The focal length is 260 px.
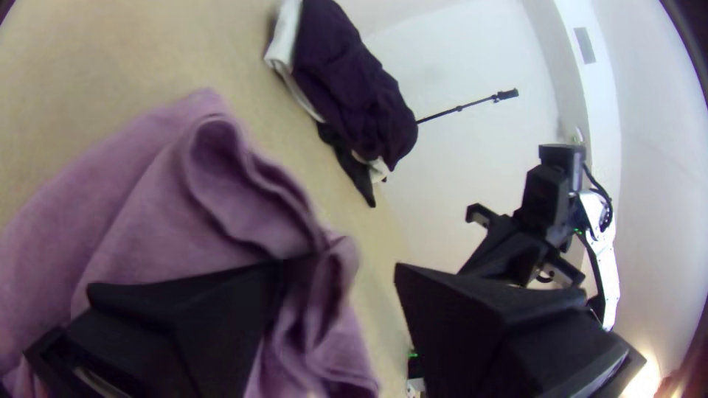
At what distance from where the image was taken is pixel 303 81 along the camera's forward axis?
0.23 m

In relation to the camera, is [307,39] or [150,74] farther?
[307,39]

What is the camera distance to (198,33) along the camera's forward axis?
0.15m

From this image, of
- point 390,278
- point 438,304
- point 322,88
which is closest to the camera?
point 438,304

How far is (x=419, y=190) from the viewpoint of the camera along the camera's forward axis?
1473mm

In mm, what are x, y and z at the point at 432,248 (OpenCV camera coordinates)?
(620, 288, 1541)

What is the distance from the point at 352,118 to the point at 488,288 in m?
0.27

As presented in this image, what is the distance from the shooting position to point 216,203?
0.296 ft

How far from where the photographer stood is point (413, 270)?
9.8 cm

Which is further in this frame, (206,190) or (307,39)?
(307,39)

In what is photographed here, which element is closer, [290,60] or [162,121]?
[162,121]

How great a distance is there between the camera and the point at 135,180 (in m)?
0.09

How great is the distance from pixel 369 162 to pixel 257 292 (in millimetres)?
349

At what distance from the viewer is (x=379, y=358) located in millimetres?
267

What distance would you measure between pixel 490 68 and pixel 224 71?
1.59 metres

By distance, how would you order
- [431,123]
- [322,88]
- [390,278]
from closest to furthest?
[322,88]
[390,278]
[431,123]

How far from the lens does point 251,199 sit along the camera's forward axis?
0.317 ft

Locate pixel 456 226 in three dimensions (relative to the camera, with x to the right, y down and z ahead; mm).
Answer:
(748, 140, 1451)

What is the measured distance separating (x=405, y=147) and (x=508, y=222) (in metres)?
0.25

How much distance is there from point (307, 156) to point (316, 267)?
180 millimetres

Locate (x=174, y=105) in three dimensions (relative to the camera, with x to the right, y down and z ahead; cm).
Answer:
(-9.6, -5.8, 12.1)

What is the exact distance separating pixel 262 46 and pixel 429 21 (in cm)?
150.5

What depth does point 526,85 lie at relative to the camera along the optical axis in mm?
1093
